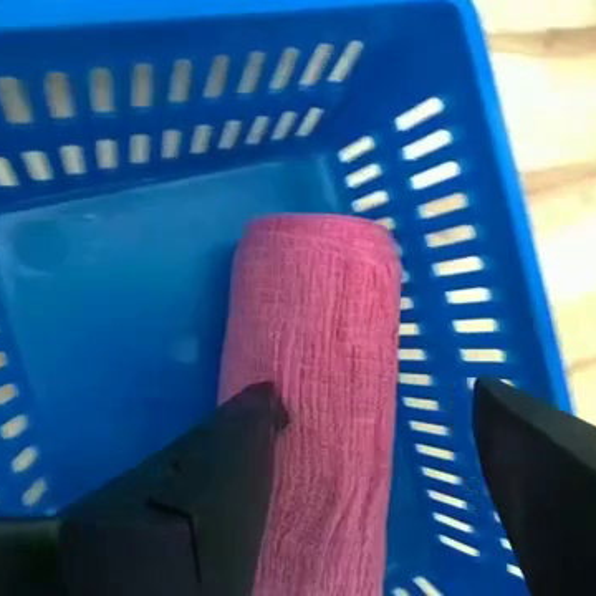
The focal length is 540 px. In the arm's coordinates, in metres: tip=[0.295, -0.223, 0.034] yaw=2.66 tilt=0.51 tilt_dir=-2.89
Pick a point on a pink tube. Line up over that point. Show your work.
Pink tube: at (313, 381)
Going straight down, the gripper lands at: (361, 391)
Error right in the picture ≈ -0.011 m
Error up in the picture ≈ 0.003 m
Picture right, in the arm's axes = (cos(yaw), sin(yaw)) = (cos(2.66), sin(2.66)) = (-0.886, 0.463)
Picture up, in the arm's axes = (-sin(yaw), cos(yaw)) = (-0.463, -0.886)
Move = error right · picture right + error up · picture up = -0.011 · (-0.886, 0.463) + 0.003 · (-0.463, -0.886) = (0.008, -0.008) m
New position = tip + move = (0.295, -0.223) + (0.008, -0.008) = (0.303, -0.231) m
Length of the move = √(0.008² + (-0.008)²) = 0.011 m
Lined up to begin with (within 0.02 m)? 0.011 < 0.02, so yes
